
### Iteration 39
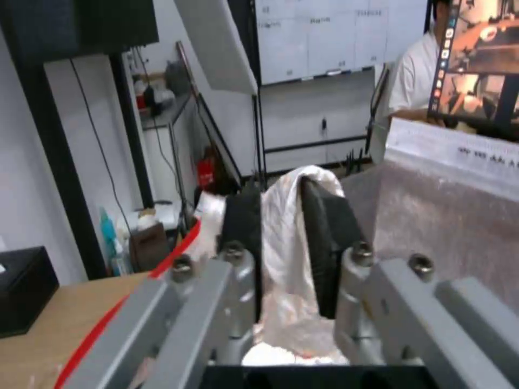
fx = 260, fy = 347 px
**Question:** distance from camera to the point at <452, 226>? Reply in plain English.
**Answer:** The z-distance from the camera to the point at <452, 226> is 0.24m.

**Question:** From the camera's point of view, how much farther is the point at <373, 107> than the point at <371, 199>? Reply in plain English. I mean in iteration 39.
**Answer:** How much farther the point at <373, 107> is than the point at <371, 199> from the camera: 1.67m.

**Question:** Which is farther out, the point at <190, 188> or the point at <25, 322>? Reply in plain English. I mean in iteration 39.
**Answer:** In terms of distance to the camera, between the point at <190, 188> and the point at <25, 322> the larger belongs to the point at <190, 188>.


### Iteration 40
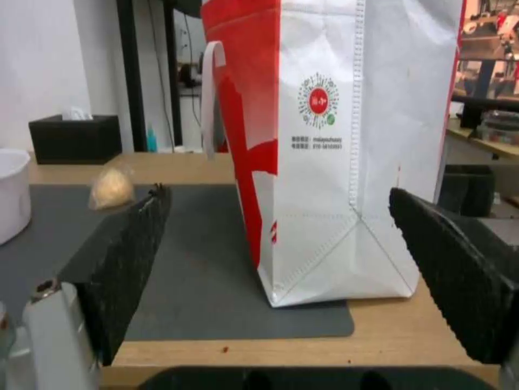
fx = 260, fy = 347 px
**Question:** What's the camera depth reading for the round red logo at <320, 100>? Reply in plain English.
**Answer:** From the lens, the round red logo at <320, 100> is about 0.29m away.


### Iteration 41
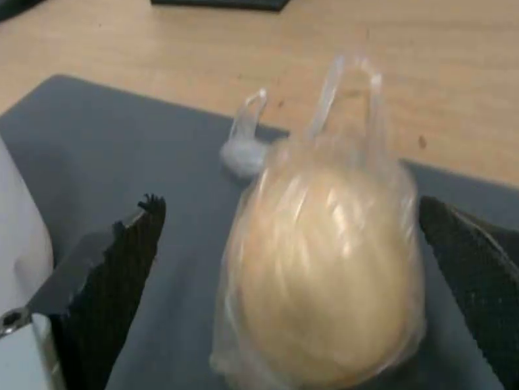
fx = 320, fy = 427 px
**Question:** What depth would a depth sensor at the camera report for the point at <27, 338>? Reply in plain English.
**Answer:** In this image, the depth of the point at <27, 338> is roughly 0.07m.

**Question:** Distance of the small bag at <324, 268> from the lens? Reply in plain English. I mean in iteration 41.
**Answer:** The picture puts the small bag at <324, 268> at a depth of 0.10m.


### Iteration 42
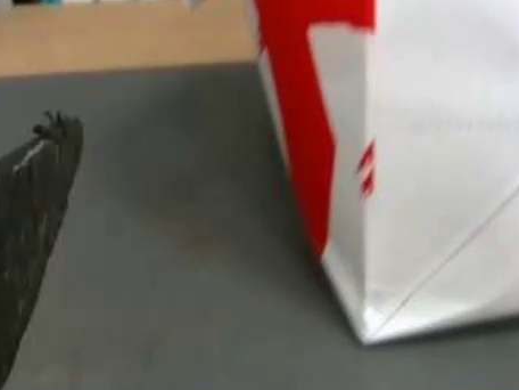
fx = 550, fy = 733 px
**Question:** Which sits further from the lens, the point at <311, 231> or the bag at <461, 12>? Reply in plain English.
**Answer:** Checking the bag at <461, 12> against the point at <311, 231>, the farther from the camera turns out to be the point at <311, 231>.

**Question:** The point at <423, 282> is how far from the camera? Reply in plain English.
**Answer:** The point at <423, 282> appears at a camera distance of 0.30m.

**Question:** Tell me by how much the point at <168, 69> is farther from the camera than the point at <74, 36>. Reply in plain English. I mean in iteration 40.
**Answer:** The additional distance from the camera to the point at <168, 69>, beyond the point at <74, 36>, is 0.68m.

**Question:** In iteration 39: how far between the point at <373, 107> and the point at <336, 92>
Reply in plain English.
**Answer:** The direct distance between the point at <373, 107> and the point at <336, 92> works out to 1.01m.

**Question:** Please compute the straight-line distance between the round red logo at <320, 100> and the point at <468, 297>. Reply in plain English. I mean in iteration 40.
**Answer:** Straight-line distance, the round red logo at <320, 100> to the point at <468, 297>: 0.24m.

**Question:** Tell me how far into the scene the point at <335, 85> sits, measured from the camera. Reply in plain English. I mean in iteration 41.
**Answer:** From where the picture was taken, the point at <335, 85> is about 0.22m away.

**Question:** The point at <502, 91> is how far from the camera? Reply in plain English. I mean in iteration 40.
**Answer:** The estimated depth of the point at <502, 91> from the camera is 1.07m.

